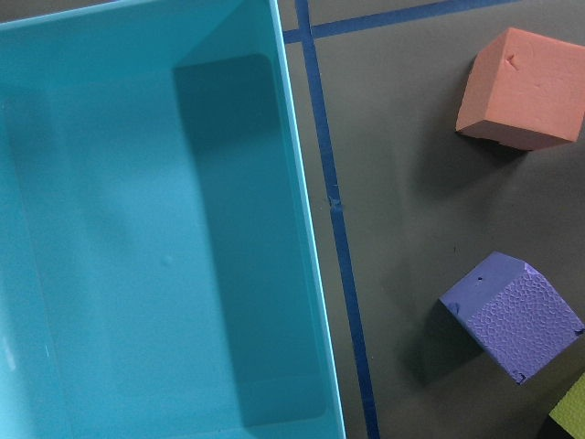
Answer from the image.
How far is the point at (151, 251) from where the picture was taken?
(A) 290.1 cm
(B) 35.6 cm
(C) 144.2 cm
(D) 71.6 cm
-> B
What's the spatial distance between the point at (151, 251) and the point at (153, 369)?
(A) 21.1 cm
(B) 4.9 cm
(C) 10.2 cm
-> C
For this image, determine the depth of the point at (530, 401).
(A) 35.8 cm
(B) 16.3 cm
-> A
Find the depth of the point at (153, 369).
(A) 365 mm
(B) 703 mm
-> A
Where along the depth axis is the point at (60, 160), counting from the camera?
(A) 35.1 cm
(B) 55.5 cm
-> A
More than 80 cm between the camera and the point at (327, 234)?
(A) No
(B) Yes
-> A
